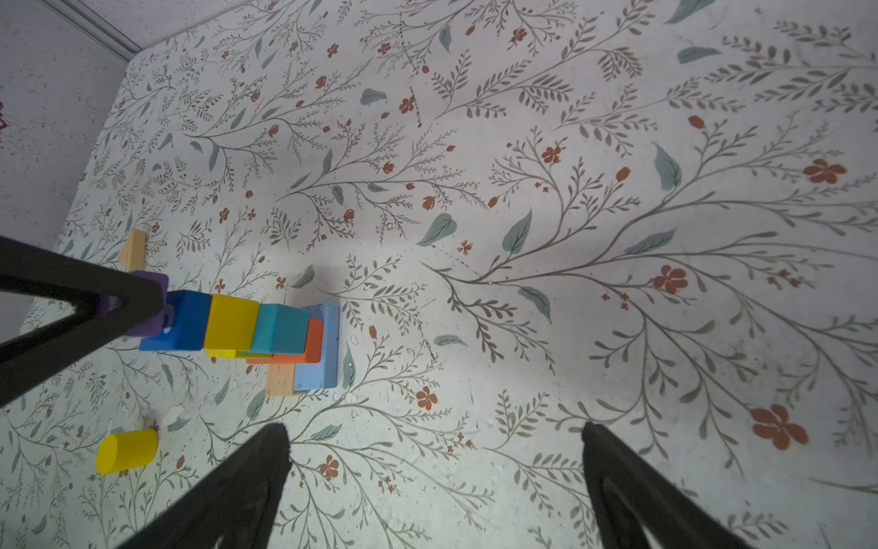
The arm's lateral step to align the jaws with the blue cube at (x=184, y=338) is 131 millimeters left.
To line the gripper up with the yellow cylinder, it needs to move 271 millimeters left.
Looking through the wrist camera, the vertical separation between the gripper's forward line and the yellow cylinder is 170 millimeters down.
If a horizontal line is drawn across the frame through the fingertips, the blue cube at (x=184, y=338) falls above it.
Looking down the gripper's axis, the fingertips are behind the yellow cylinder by 114 millimeters.
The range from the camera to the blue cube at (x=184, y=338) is 162 millimeters.
